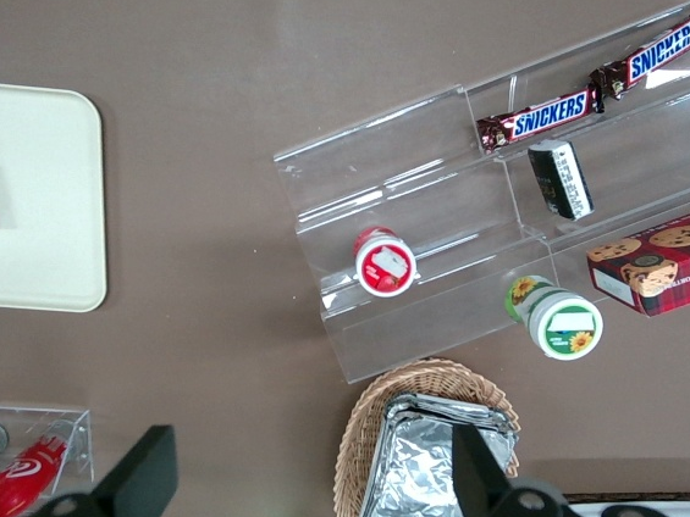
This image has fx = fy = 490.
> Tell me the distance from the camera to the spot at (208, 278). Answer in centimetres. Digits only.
60.1
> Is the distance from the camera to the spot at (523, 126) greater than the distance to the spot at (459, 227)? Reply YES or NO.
NO.
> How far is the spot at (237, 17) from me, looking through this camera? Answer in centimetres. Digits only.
53.2
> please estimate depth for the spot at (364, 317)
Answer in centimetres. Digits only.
56.1
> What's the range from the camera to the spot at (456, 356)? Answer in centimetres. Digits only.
62.6
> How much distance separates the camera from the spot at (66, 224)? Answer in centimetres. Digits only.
58.6
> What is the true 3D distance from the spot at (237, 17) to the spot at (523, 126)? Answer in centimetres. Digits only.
32.6
